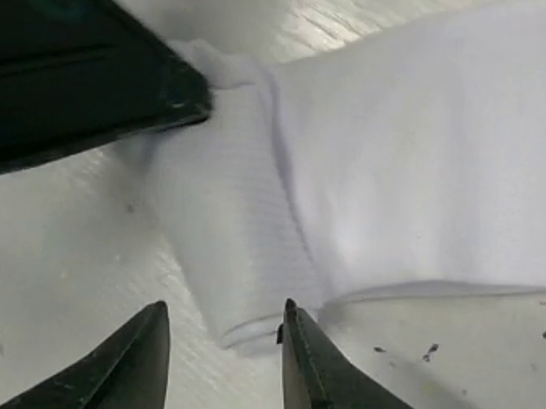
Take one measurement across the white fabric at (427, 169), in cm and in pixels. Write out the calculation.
Real size: about 8.4 cm
Endpoints: (405, 27), (447, 293)
Apparent size = sqrt((447 - 405)^2 + (293 - 27)^2) = 269 px
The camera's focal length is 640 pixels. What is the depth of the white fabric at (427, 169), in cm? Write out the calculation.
Depth = focal length * real size / apparent size = 640 * 8.4 / 269 = 20.0 cm
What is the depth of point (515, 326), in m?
0.190
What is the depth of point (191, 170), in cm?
20.7
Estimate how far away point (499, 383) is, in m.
0.192
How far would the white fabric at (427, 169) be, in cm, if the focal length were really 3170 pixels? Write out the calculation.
Depth = focal length * real size / apparent size = 3170 * 8.4 / 269 = 99.0 cm
